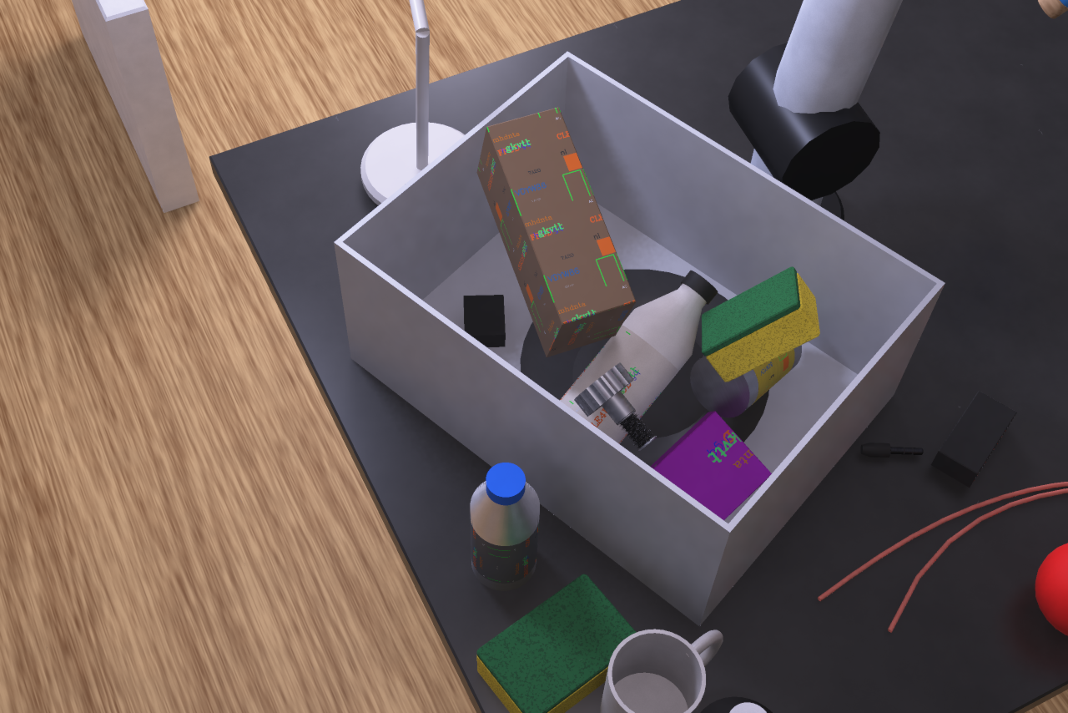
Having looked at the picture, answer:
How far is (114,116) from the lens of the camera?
248.4 centimetres

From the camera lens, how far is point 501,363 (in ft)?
3.451

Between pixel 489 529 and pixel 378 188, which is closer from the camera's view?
pixel 489 529

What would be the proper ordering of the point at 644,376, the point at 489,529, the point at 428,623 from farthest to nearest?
the point at 428,623
the point at 644,376
the point at 489,529

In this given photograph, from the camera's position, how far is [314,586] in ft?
6.486

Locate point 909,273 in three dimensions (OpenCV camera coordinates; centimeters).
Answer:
(31.0, -6.8, 112.2)

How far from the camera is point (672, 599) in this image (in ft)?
3.667

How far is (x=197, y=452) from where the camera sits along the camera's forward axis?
82.54 inches

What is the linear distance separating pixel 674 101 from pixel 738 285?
262 millimetres

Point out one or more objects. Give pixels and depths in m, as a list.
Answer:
- bolt [615,403]: 1.086 m
- box [712,466]: 1.138 m

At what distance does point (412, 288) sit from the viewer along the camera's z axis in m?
1.261

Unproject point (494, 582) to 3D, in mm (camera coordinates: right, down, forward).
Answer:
(-33, 185, 1118)

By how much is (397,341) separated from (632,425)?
219 mm

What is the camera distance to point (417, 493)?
117.8 cm

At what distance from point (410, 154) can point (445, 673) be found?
84.0 cm

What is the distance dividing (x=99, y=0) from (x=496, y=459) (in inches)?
47.52

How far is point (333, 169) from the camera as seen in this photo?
1384mm

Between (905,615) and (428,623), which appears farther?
(428,623)
